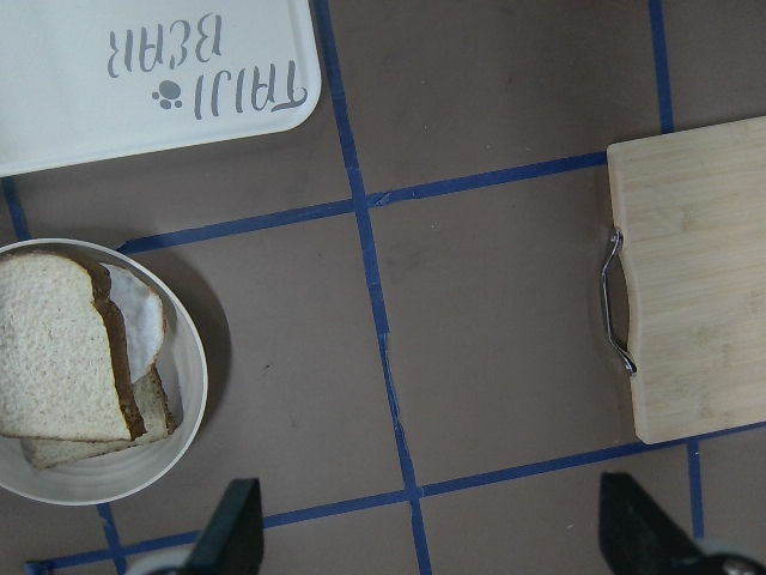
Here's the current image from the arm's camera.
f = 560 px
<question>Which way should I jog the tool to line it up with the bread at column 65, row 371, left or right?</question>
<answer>Left</answer>
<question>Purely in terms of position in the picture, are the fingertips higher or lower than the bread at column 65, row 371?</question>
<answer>Lower</answer>
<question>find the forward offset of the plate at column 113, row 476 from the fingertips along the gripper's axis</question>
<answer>25.2 cm</answer>
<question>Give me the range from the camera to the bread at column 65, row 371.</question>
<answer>38.2 cm</answer>
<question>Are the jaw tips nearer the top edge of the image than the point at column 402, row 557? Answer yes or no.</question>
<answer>Yes</answer>
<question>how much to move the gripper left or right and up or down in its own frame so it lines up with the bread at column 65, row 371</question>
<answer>Left: 23.3 cm, then down: 2.5 cm</answer>
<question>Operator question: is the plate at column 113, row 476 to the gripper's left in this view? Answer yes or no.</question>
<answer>Yes</answer>
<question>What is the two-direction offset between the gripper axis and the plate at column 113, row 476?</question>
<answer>Left: 22.1 cm, then down: 11.5 cm</answer>
